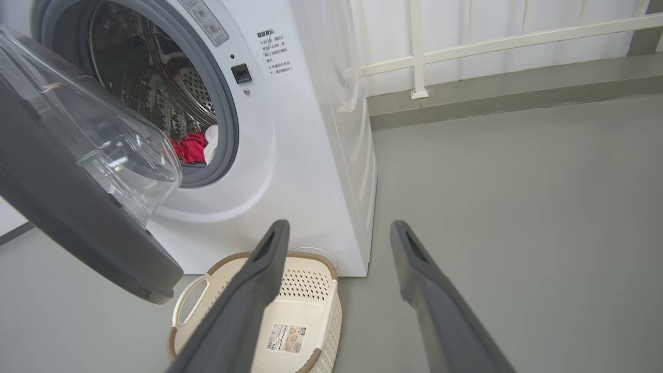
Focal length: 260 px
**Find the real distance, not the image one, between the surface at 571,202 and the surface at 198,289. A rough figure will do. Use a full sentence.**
In the real scene, the surface at 571,202 and the surface at 198,289 are separated by 863 millimeters, point to point.

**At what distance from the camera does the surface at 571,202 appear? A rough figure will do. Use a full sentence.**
The distance from the camera to the surface at 571,202 is 586 millimeters.

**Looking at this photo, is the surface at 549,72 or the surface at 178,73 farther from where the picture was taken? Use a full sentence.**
Between the surface at 549,72 and the surface at 178,73, the object deeper in the scene is the surface at 549,72.

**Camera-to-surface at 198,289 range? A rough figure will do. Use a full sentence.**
Along the camera's viewing axis, the surface at 198,289 is 506 millimeters out.

